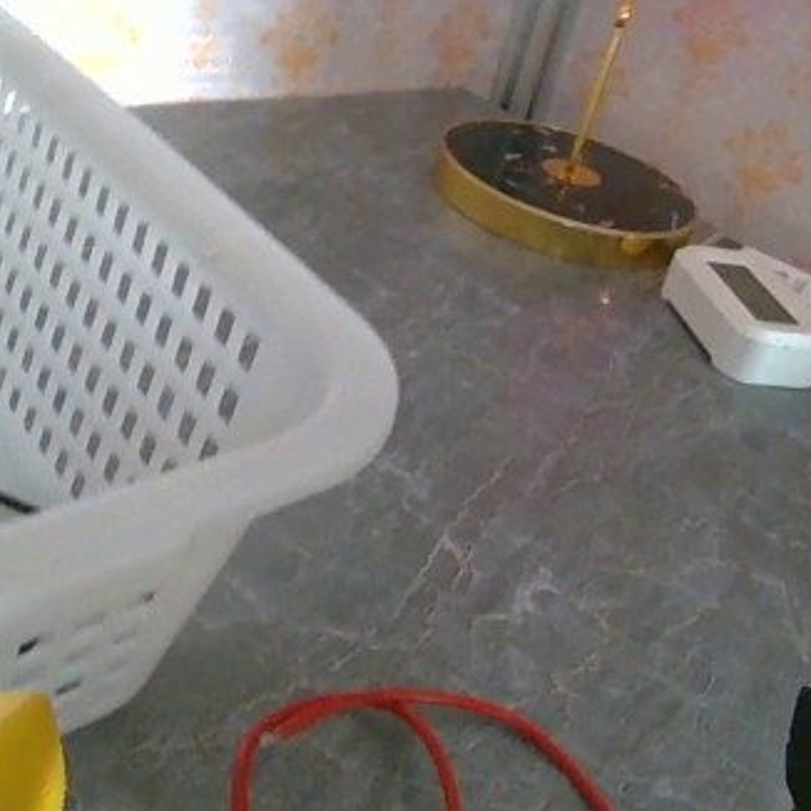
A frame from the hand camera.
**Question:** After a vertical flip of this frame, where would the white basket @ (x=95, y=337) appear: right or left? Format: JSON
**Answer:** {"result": "left"}

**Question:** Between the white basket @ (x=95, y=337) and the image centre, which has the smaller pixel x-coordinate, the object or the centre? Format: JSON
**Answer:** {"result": "the object"}

